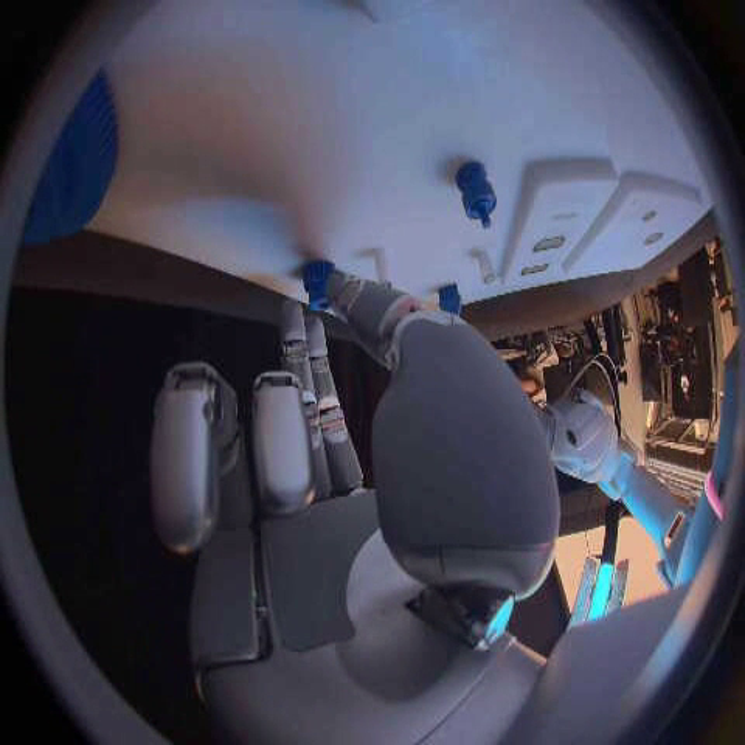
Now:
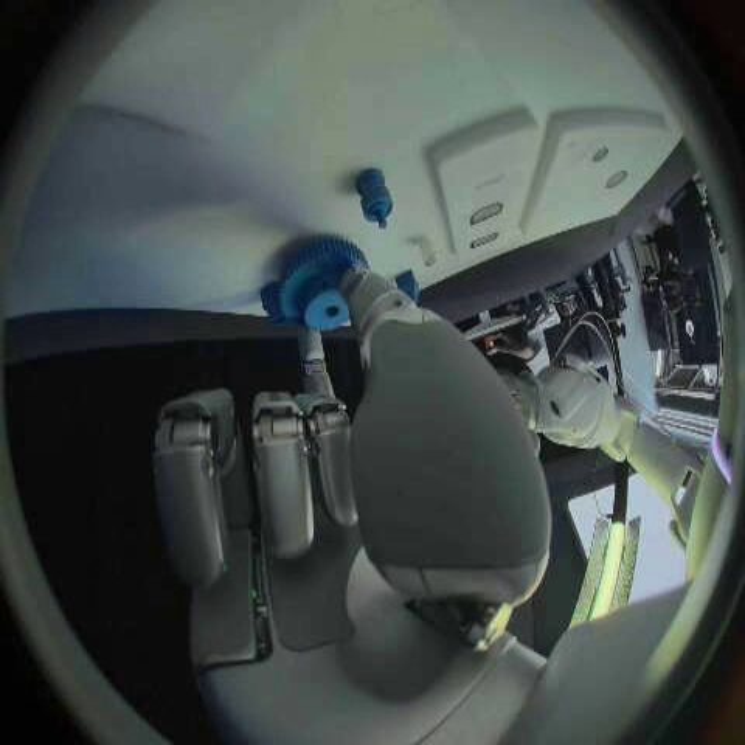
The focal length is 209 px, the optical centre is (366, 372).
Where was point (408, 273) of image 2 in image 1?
[454, 287]
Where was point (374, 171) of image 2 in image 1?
[481, 168]
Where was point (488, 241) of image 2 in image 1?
[537, 271]
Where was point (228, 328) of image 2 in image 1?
[253, 305]
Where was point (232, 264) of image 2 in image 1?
[289, 221]
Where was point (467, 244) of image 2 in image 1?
[520, 269]
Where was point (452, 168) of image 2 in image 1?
[545, 192]
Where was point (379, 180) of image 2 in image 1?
[486, 179]
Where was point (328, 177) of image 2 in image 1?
[438, 155]
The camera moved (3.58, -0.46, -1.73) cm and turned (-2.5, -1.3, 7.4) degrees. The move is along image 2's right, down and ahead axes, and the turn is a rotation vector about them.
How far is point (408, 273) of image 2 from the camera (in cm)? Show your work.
Same point in image 1: (454, 287)
Lens distortion: too large to triangulate
Depth: about 18.7 cm
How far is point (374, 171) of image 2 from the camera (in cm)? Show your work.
Same point in image 1: (481, 168)
Lens distortion: too large to triangulate
Depth: about 7.6 cm
